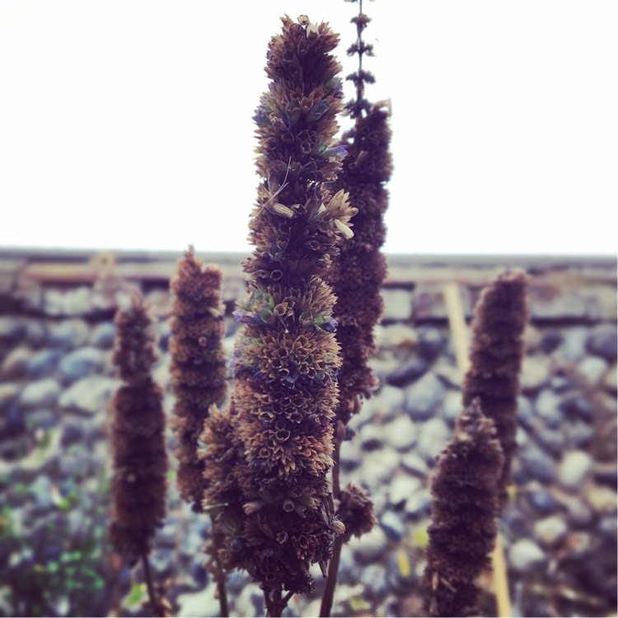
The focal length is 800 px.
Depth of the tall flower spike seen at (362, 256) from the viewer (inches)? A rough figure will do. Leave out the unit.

8

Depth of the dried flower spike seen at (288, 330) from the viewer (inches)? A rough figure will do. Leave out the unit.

7

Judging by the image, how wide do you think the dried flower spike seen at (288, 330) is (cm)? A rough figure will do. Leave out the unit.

2

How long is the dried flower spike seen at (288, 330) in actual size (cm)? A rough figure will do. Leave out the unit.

14

